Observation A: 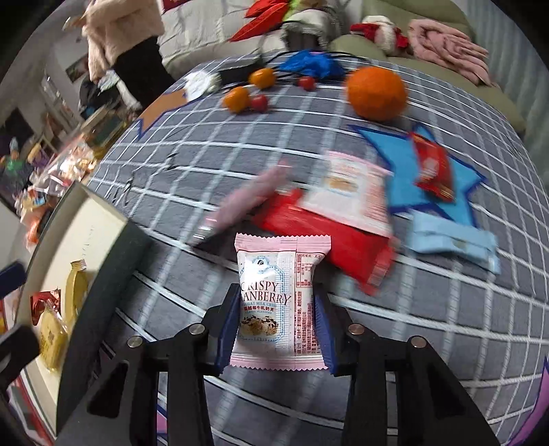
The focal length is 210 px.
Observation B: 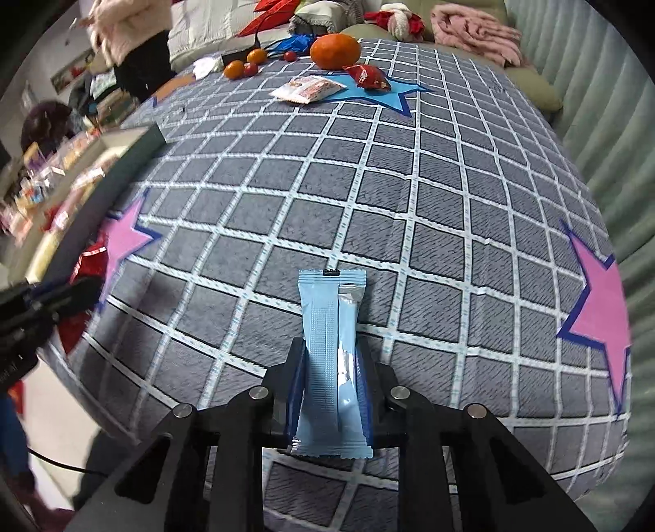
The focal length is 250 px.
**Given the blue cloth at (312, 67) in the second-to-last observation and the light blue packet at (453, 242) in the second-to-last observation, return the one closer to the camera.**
The light blue packet

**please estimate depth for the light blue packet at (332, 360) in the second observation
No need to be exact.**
About 11 cm

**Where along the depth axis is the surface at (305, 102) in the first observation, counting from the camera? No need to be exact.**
About 22 cm

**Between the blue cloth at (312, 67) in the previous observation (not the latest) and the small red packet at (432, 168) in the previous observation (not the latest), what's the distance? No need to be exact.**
About 23 cm

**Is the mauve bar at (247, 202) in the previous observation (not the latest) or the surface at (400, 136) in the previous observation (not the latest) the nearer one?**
The mauve bar at (247, 202) in the previous observation (not the latest)

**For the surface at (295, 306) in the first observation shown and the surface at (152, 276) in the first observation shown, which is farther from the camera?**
The surface at (152, 276) in the first observation shown

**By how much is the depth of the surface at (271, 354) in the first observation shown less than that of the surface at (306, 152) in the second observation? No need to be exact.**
9 cm

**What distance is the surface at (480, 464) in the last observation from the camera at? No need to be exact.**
About 4 cm

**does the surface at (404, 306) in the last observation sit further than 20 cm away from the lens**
Nope

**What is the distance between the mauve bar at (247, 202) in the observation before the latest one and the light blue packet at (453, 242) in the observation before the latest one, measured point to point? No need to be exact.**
About 15 cm

